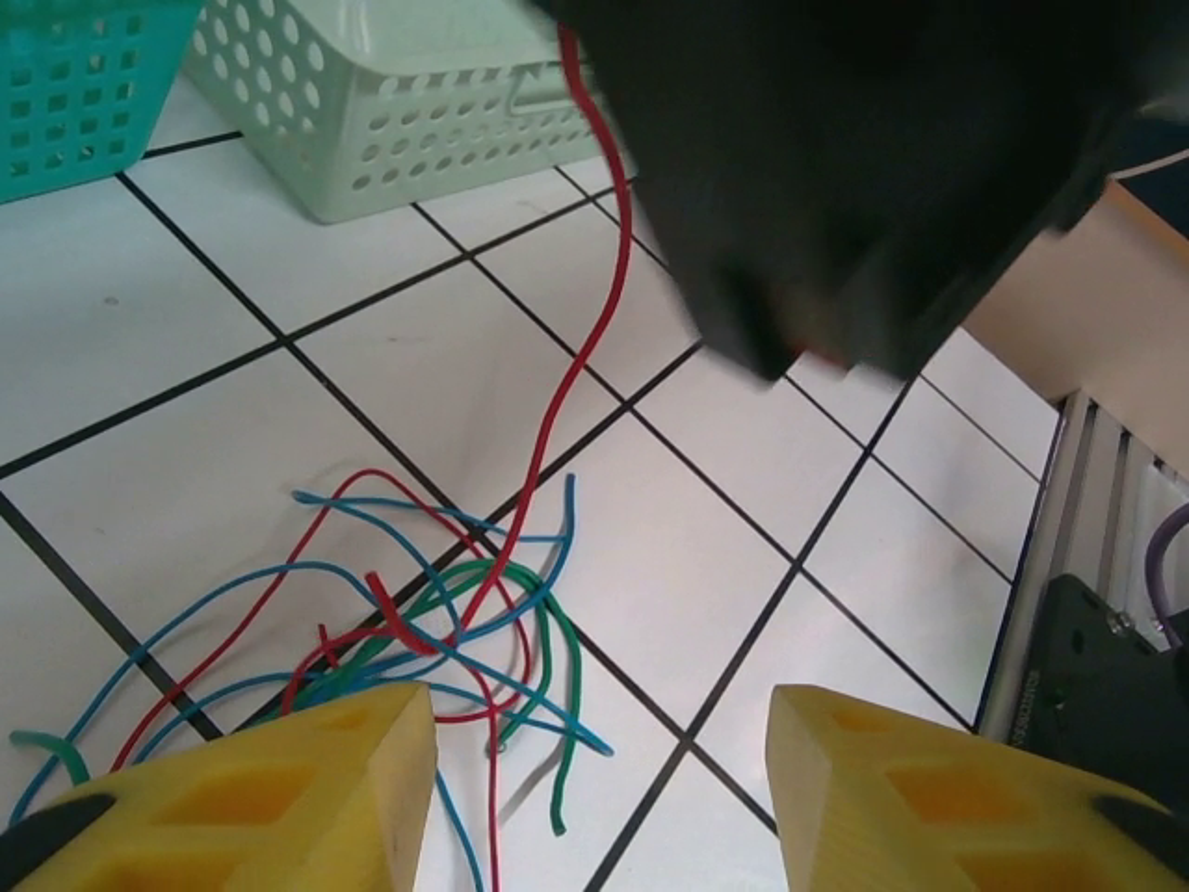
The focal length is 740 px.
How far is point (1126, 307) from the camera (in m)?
0.497
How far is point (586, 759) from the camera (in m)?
0.229
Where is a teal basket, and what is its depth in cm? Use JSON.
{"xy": [88, 65], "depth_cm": 22.0}
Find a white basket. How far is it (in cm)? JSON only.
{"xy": [378, 103], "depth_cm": 26.1}
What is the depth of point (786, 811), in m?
0.086
